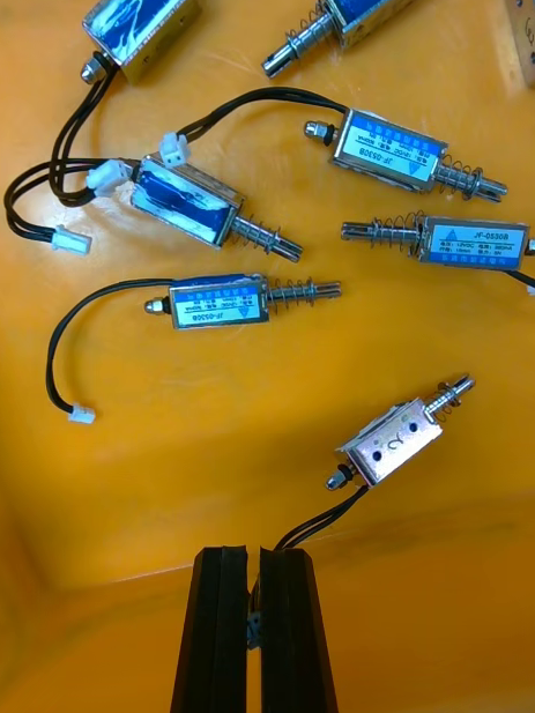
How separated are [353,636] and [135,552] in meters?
0.09

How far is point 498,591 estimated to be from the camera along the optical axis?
0.14 m

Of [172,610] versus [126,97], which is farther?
[172,610]

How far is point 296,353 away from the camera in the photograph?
0.516 feet

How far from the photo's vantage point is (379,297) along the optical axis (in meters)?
0.15

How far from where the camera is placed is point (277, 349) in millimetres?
157

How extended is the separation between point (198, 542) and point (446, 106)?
174 mm

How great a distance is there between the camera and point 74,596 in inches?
7.20

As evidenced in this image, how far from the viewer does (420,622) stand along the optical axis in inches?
5.30

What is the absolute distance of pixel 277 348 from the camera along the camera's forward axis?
157mm

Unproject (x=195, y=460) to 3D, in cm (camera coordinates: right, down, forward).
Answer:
(-2.7, 3.9, 16.9)

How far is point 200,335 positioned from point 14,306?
2.59 inches

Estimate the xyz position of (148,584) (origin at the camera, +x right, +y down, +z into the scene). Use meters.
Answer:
(-0.047, 0.090, 0.179)

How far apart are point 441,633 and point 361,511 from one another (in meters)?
0.05

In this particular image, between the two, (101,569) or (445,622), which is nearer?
(445,622)

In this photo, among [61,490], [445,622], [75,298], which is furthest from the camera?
[61,490]

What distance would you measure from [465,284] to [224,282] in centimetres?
7.9

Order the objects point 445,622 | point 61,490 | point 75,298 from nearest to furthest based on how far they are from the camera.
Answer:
1. point 445,622
2. point 75,298
3. point 61,490

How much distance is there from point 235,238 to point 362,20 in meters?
0.07

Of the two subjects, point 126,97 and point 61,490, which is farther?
point 61,490

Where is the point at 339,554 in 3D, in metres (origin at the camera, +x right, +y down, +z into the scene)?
(0.026, 0.072, 0.168)

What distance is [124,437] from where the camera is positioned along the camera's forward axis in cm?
16.7

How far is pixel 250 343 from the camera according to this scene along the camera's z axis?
0.16 m
